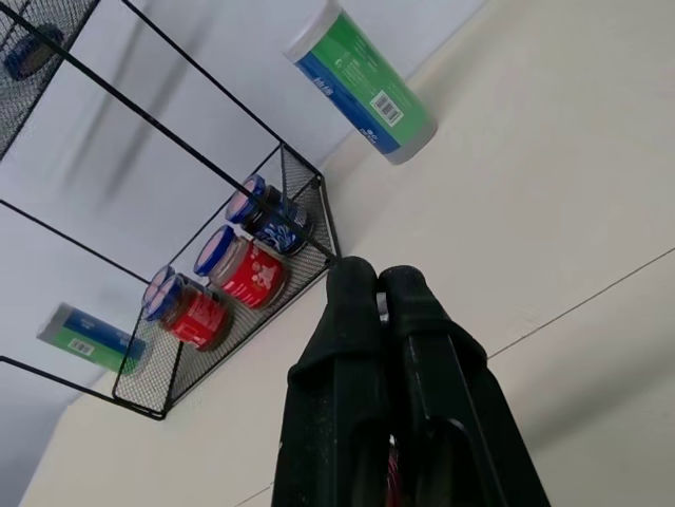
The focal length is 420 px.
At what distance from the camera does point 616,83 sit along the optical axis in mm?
258

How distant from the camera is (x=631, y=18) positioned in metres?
0.280

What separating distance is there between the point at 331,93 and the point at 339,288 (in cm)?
30.7

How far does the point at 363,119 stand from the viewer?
0.370m

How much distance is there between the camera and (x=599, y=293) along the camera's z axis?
194 millimetres

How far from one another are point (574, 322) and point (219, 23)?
45.4 cm

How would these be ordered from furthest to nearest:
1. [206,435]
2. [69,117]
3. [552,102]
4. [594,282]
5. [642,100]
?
[69,117] → [206,435] → [552,102] → [642,100] → [594,282]

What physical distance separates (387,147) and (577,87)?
0.159 meters

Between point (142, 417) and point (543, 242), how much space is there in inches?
19.86

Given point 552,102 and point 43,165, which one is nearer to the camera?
point 552,102

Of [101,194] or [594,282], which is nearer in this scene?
[594,282]

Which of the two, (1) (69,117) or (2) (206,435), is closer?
(2) (206,435)

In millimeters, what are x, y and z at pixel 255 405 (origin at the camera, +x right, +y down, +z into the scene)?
(-63, 127, 356)

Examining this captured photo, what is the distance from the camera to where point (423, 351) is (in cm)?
6.4

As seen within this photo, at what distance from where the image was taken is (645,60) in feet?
0.821

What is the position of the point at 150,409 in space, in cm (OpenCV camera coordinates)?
(-20.4, 17.5, 47.3)

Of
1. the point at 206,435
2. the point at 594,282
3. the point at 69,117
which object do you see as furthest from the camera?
the point at 69,117

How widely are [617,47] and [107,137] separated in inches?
21.23

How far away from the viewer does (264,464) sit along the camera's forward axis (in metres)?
0.304

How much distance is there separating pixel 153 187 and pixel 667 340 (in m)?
0.567

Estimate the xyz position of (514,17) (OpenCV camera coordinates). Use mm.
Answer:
(180, -232, 399)

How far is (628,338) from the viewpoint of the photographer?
6.87 inches

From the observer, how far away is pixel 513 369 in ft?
0.671
